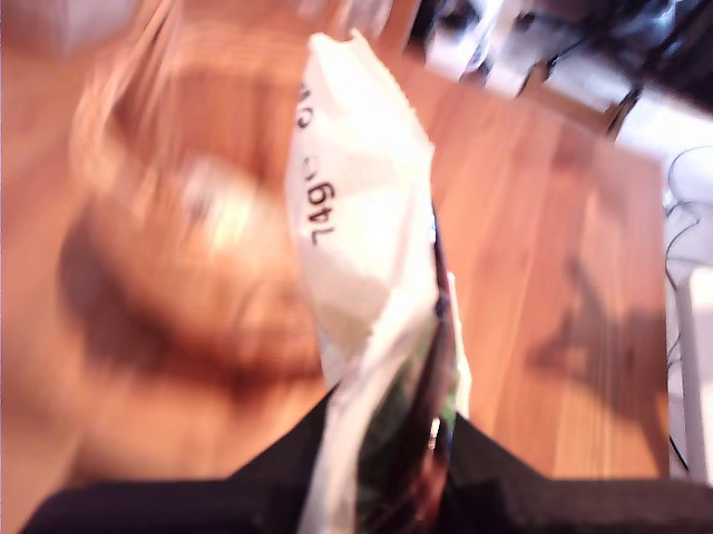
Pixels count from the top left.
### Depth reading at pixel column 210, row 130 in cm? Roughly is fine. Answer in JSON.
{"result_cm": 37}

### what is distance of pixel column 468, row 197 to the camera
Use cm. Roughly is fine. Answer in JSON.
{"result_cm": 52}

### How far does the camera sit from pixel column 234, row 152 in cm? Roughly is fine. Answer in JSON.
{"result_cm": 38}

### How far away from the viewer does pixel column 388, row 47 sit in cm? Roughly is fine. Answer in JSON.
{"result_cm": 63}

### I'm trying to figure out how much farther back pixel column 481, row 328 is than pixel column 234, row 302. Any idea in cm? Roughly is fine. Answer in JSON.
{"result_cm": 14}

